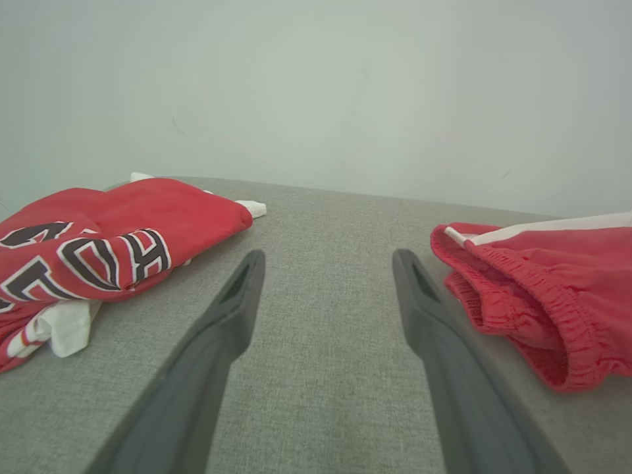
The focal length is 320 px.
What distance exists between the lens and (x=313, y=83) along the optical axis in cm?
49.2

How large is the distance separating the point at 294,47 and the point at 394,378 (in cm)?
47.0

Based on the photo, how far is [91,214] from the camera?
257 mm

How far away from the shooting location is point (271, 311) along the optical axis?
0.724ft

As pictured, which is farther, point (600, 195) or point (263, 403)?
point (600, 195)

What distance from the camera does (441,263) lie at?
0.27 meters

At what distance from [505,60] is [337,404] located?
0.51 m

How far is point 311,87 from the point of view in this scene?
49.5 cm

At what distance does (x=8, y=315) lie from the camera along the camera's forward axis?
0.18 m

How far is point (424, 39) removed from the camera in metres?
0.44

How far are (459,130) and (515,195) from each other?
0.534ft

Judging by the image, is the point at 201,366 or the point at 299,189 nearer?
the point at 201,366

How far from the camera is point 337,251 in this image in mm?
280

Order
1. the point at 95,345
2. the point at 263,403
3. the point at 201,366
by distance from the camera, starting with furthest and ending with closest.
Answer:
the point at 95,345 → the point at 263,403 → the point at 201,366

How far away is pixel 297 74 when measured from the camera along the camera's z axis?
48.7cm

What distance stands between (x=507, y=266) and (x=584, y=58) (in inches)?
17.94

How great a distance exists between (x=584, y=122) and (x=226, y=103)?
1.876ft

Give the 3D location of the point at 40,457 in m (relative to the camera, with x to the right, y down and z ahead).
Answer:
(-0.130, 0.105, 0.148)

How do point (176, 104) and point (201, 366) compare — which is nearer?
point (201, 366)

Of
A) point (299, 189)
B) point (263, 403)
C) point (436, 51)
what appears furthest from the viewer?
point (436, 51)

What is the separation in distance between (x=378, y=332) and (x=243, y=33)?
0.47 metres

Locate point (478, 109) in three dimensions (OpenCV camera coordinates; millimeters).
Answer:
(252, -198, 484)

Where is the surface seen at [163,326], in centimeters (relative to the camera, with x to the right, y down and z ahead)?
(-9.8, 5.8, 20.9)
